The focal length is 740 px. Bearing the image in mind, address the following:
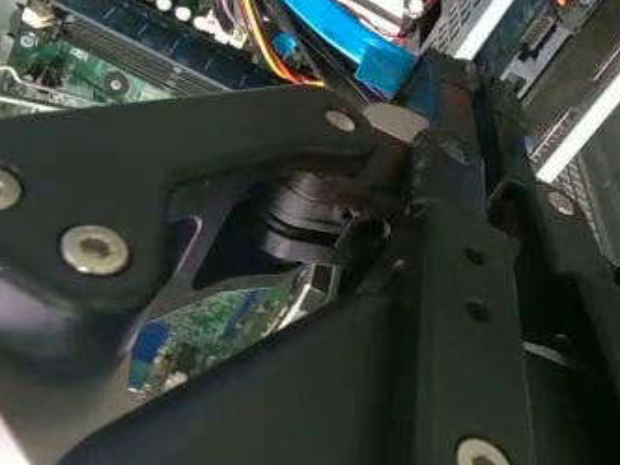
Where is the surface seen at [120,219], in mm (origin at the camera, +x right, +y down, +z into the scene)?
(-19, -2, 79)

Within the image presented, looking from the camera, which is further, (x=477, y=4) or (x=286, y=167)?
(x=477, y=4)

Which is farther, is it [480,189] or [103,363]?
[480,189]

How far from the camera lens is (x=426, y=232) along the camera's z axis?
0.301 ft

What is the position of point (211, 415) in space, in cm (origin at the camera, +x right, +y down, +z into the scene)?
(-0.8, 1.6, 7.0)

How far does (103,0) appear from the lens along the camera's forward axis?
32.4cm

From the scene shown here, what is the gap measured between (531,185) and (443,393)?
6.3 cm

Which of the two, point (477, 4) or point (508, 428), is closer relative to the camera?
point (508, 428)

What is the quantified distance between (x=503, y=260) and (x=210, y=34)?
26.4 cm

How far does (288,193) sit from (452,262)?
1.18 inches

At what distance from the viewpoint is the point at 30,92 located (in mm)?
362

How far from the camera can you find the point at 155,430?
6.6 cm

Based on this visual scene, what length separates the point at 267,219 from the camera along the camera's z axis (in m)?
0.111

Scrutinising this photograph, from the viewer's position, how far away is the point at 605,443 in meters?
0.079

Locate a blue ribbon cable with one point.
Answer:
[309, 0]

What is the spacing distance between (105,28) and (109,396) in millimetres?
271

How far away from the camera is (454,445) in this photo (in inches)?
2.60

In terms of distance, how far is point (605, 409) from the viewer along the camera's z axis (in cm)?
8.1
